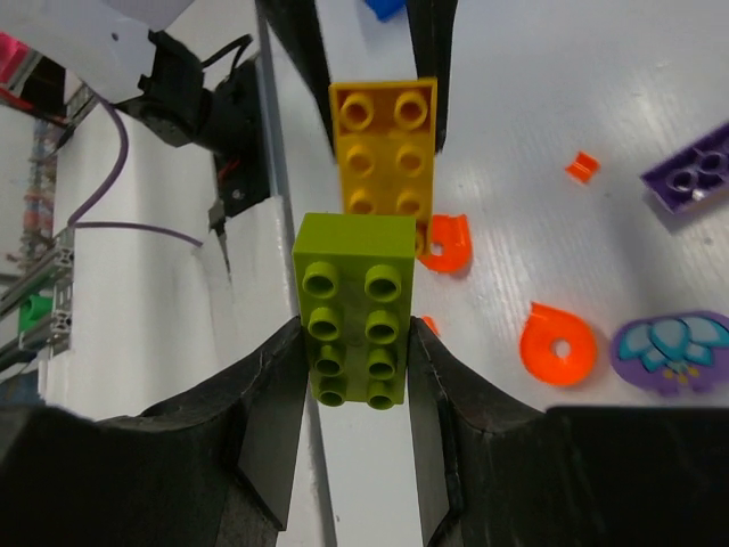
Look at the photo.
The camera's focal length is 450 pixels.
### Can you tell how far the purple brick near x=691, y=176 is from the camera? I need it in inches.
roughly 10.0 in

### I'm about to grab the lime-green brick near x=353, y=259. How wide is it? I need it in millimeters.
roughly 30 mm

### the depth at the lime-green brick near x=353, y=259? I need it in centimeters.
roughly 11.2 cm

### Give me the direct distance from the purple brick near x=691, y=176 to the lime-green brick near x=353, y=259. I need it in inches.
roughly 9.4 in

